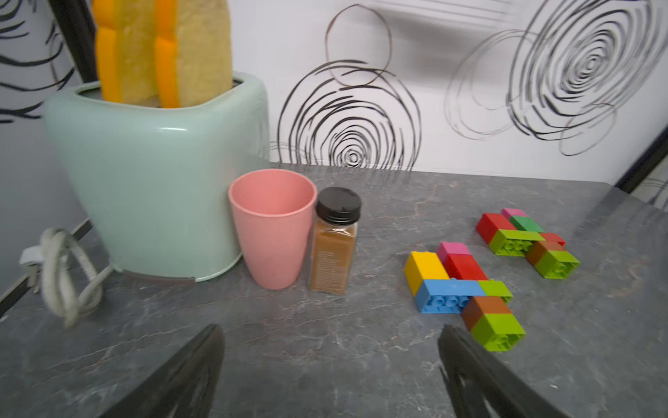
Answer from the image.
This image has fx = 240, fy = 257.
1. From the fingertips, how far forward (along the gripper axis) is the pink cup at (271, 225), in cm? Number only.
10.3
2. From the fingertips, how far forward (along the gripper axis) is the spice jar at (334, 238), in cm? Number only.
11.9
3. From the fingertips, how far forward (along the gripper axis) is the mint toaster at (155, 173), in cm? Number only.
10.4
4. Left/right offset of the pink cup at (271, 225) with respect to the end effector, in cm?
left 4.9
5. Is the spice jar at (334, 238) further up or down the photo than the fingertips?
Up.
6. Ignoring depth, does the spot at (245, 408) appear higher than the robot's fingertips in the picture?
No.
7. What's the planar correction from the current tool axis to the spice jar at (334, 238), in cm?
right 0.2 / down 3.1
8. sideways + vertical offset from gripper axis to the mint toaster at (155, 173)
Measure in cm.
left 13.0 / up 3.2
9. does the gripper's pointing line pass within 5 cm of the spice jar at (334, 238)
Yes.
